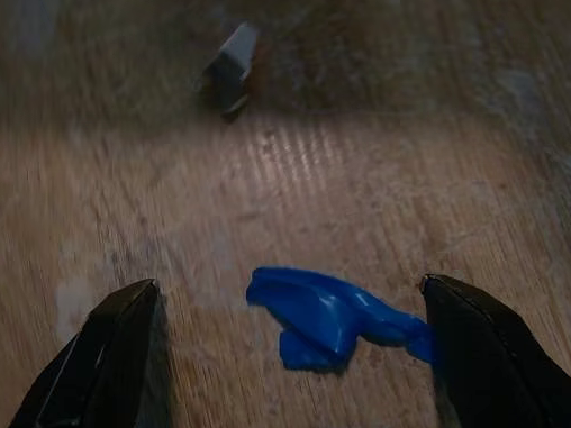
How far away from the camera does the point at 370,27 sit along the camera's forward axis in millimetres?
130

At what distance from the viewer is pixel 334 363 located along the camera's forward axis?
0.350ft

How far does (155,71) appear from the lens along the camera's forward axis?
0.428 feet

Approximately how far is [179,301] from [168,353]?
1.3 centimetres

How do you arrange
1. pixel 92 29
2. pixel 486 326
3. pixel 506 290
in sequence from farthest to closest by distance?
pixel 92 29 → pixel 506 290 → pixel 486 326

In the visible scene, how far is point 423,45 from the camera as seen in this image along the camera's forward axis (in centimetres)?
12.8

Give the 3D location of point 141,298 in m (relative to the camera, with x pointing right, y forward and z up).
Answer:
(-0.031, 0.096, -0.018)

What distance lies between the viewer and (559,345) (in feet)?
0.359

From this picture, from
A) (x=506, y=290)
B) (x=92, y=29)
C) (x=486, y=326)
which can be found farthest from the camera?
(x=92, y=29)

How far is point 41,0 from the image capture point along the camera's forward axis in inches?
5.55

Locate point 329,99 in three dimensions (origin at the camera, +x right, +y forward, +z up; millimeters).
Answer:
(12, 125, 31)

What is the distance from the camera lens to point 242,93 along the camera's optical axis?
12.6cm

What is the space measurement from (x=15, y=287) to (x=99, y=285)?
24 millimetres

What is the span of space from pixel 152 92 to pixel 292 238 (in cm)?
5.8

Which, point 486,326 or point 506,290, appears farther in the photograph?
point 506,290

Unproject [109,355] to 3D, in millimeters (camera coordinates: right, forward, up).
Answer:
(-30, 75, -24)

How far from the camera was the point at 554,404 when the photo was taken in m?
0.067

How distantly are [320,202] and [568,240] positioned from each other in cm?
6.1

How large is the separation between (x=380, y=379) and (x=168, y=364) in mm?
52

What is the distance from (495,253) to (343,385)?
4.9 centimetres

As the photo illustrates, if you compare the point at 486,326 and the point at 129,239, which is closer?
the point at 486,326

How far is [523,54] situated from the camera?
4.99 inches

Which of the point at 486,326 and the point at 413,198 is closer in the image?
the point at 486,326
